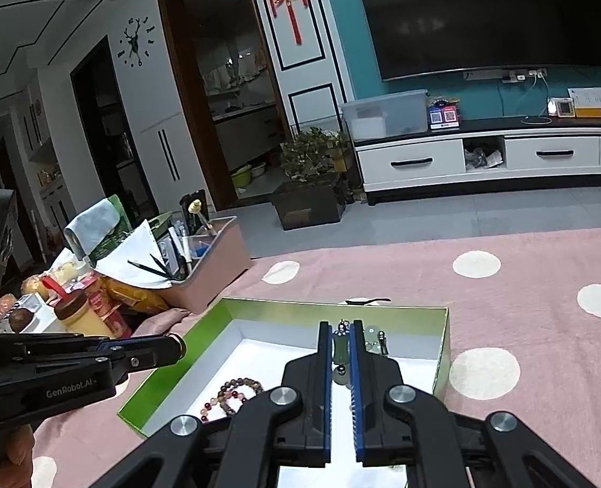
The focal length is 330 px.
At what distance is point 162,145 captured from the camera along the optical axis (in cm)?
271.8

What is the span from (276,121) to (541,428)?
13.487ft

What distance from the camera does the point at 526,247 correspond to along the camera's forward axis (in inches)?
16.14

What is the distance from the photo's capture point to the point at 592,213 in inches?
43.66

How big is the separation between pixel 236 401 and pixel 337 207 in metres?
1.566

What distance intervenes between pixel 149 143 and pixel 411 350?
3.101 meters

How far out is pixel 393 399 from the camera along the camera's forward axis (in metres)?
0.071

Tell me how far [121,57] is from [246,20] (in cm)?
170.1

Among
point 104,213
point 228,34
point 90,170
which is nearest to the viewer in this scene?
point 104,213

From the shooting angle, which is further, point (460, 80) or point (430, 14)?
point (460, 80)

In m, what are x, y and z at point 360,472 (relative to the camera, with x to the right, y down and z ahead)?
(0.043, 0.189, 0.220)

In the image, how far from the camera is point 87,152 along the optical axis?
123.24 inches

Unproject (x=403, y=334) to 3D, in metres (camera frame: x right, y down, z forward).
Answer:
(0.099, 0.089, 0.301)

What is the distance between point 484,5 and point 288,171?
5.289 ft

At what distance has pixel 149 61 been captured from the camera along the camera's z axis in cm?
232.2

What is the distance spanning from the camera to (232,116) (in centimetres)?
318.3

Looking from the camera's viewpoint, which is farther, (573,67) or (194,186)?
(194,186)

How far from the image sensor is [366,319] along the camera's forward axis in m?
0.313

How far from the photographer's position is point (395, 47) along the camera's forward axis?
1630 mm

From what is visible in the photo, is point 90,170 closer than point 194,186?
No

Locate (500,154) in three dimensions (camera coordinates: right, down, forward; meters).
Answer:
(1.092, -0.505, 1.517)

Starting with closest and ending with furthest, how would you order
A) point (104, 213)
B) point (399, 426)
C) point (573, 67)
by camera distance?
point (399, 426) < point (104, 213) < point (573, 67)

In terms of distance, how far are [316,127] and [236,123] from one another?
1.489 m
